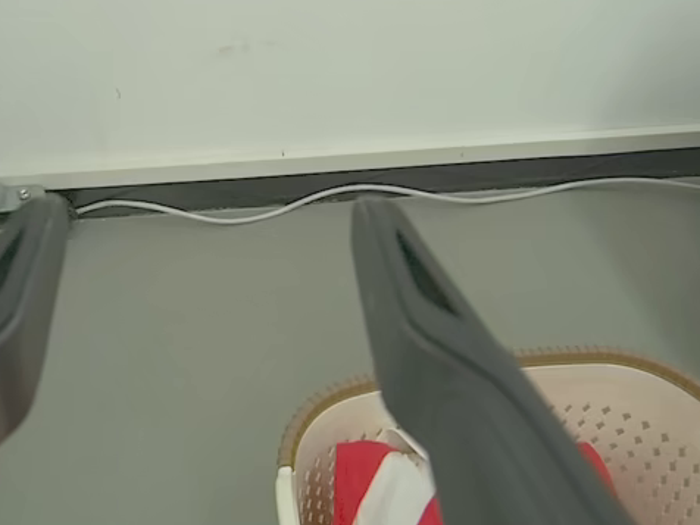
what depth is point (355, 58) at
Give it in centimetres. 69.2cm
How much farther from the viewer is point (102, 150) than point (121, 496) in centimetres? 16.5cm
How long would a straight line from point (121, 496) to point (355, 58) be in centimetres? 44.2cm
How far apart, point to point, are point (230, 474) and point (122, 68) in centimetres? 37.1cm
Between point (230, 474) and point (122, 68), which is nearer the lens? point (230, 474)
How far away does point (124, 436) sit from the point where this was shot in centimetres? 56.1cm
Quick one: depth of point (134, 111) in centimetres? 67.0cm
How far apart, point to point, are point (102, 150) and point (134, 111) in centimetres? 5.8cm
